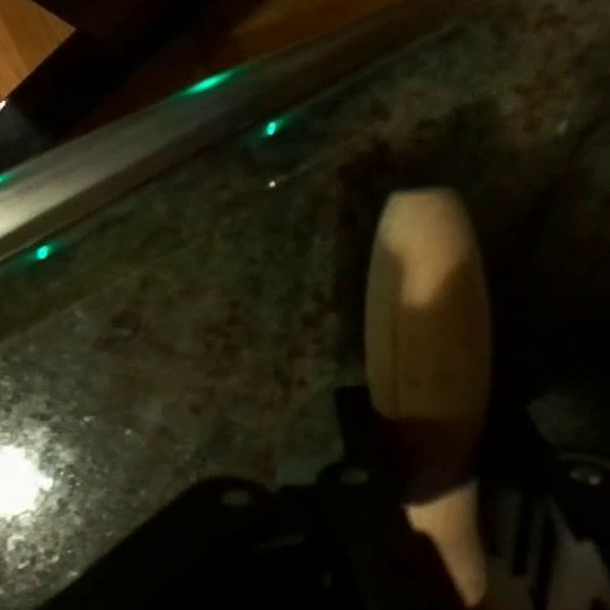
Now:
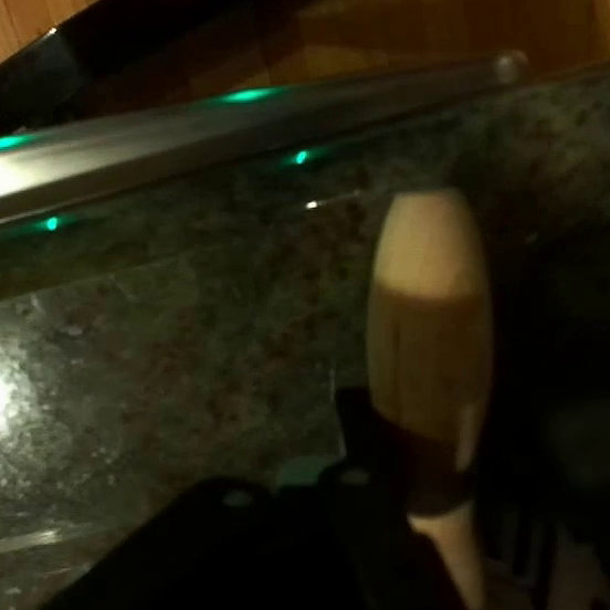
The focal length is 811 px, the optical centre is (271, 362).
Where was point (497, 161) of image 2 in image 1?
[509, 58]
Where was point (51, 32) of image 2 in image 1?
[1, 105]
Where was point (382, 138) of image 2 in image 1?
[388, 65]
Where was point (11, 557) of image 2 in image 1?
hidden
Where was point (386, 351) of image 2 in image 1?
moved
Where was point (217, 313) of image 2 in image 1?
[262, 280]
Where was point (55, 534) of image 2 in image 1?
hidden
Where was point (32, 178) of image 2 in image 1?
[41, 202]
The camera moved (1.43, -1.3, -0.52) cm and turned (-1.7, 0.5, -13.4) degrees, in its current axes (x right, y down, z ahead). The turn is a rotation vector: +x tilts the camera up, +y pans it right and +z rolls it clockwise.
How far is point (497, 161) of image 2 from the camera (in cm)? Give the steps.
Match in image 1: (509, 58)
Lens distortion: small
With the camera's turn undone = (509, 58) rotated by (1.7, -0.5, 13.4) degrees = (571, 95)
Parallax in x = 571 - 497 = 74 px
Pixels from centre = 571 - 271 = 300 px
Depth = (focal length * move right - pixels from centre * move ahead) / parallax = (811 * 1.43 - 300 * (-0.52)) / 74 = (1159.73 - (-156)) / 74 = 1315.73 / 74 = 17.8 cm
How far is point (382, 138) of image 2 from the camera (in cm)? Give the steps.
Match in image 1: (388, 65)
Lens distortion: small
With the camera's turn undone = (388, 65) rotated by (1.7, -0.5, 13.4) degrees = (451, 73)
Parallax in x = 451 - 382 = 69 px
Pixels from centre = 451 - 271 = 180 px
Depth = (focal length * move right - pixels from centre * move ahead) / parallax = (811 * 1.43 - 180 * (-0.52)) / 69 = (1159.73 - (-93.6)) / 69 = 1253.33 / 69 = 18.2 cm
